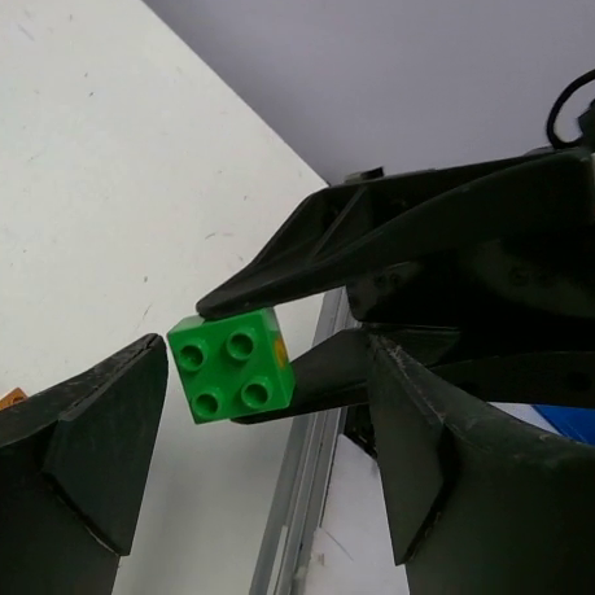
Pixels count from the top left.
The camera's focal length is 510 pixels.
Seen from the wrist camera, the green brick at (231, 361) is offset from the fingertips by 1.1 cm left.
